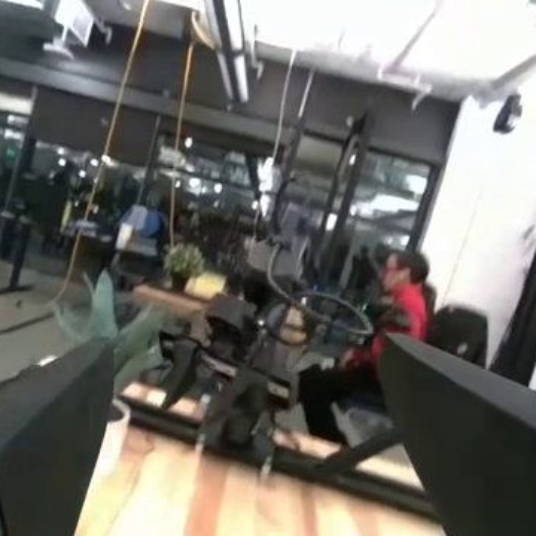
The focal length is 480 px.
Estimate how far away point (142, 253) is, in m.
4.331
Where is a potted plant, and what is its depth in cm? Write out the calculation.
Position in the image: (183, 259)
Endpoints: (166, 268), (203, 268)
Size in pixels = 203 - 166 = 37 px
Actual size: about 19.5 cm
Depth = focal length * actual size / size in pixels = 480 * 19.5 / 37 = 253.0 cm
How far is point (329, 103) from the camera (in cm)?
465.0
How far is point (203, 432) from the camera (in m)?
0.784
